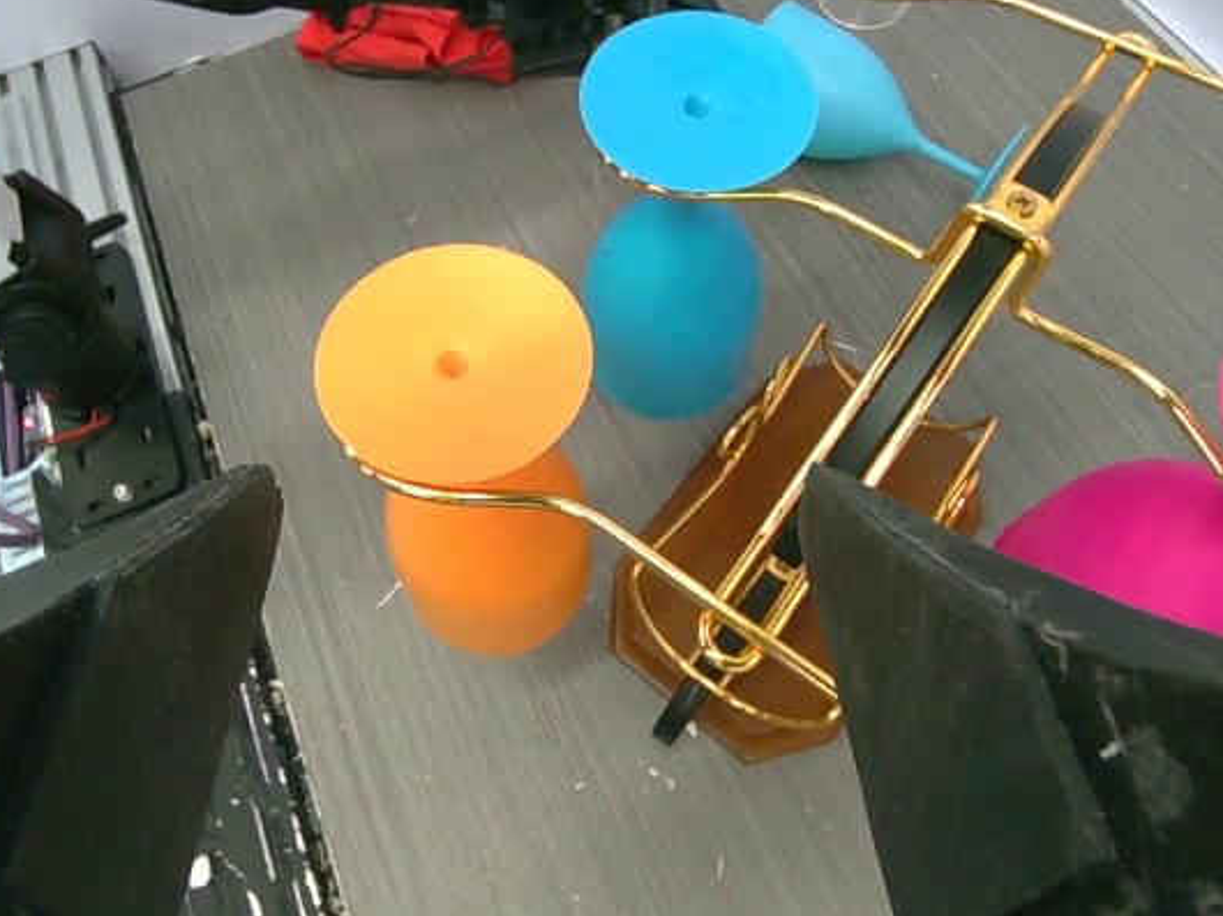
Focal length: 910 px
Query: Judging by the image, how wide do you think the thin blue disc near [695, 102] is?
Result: About 0.076 m
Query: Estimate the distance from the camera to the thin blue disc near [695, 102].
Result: About 0.292 m
